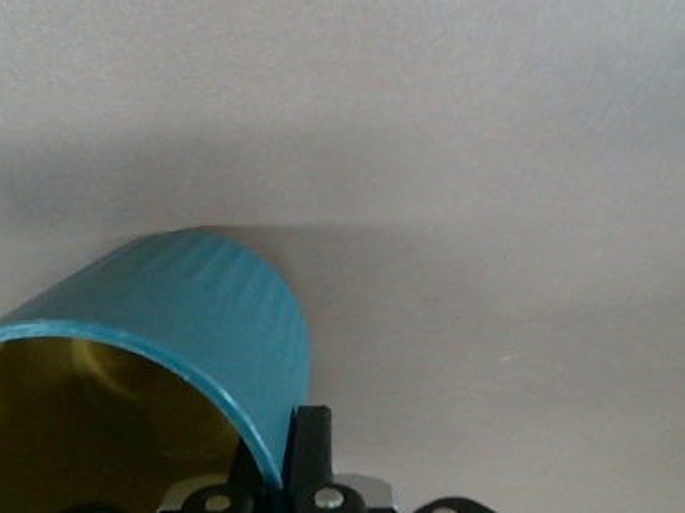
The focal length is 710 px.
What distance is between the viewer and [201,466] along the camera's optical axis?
22.4 cm

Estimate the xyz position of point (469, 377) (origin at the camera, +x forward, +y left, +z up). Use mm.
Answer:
(231, -41, -38)

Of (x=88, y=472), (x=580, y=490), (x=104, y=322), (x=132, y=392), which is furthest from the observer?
(x=580, y=490)

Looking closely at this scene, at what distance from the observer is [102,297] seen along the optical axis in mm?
147

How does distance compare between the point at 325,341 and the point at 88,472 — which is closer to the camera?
the point at 88,472

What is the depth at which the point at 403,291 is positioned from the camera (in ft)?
0.733

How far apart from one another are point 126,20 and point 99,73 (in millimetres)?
18

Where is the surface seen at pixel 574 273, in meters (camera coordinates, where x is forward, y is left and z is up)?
(0.221, -0.072, -0.005)

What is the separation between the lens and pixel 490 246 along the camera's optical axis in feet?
0.719

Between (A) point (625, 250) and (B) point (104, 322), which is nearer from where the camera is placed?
(B) point (104, 322)

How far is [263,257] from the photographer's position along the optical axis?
219 mm

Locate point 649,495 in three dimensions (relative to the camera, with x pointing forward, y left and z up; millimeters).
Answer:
(242, -102, -79)

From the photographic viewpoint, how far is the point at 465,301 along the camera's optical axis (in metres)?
0.224

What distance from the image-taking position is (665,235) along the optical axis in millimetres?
217

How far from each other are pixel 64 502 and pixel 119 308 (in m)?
0.076

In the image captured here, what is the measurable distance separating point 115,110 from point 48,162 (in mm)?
27

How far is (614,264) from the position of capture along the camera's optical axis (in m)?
0.220

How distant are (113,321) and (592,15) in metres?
0.157

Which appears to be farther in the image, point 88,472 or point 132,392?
point 132,392

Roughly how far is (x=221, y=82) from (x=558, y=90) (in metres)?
0.100

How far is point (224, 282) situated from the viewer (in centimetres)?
17.8

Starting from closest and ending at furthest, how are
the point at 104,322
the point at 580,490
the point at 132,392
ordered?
the point at 104,322 → the point at 132,392 → the point at 580,490

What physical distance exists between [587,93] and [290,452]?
135 millimetres
